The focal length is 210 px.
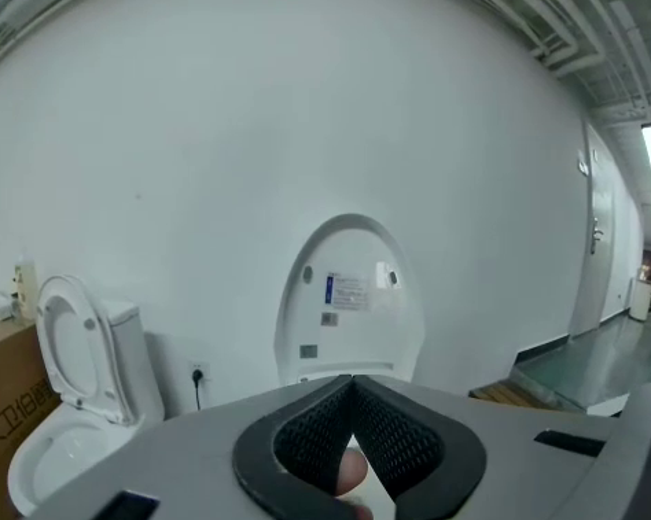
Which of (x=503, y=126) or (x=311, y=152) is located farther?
(x=503, y=126)

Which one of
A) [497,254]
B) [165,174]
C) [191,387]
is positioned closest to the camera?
[165,174]

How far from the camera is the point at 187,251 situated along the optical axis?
2.078ft

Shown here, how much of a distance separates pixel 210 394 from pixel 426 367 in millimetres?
920

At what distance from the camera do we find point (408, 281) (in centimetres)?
60.9

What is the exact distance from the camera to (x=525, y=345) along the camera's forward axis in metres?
0.879

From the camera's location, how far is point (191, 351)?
668 millimetres

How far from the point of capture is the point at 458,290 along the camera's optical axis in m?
0.760

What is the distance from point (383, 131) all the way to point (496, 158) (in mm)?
580

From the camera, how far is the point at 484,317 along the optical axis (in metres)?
0.798

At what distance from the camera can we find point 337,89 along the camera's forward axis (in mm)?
631

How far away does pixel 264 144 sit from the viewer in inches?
24.65

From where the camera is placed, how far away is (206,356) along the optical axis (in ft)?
2.217

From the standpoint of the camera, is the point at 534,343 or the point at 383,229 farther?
the point at 534,343

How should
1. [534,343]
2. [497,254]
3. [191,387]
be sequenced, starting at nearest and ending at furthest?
[191,387] < [497,254] < [534,343]

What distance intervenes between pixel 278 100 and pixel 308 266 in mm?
573

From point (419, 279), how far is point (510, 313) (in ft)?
2.127

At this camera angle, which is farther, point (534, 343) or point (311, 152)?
point (534, 343)

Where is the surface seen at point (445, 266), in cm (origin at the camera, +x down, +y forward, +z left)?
(2.3, 74.1, -47.3)

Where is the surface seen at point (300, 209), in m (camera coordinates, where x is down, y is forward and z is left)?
(-0.163, 0.658, 0.082)

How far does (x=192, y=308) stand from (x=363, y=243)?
61.6 cm

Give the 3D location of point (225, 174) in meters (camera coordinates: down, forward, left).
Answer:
(-0.274, 0.623, 0.321)

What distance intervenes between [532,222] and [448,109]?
735 mm
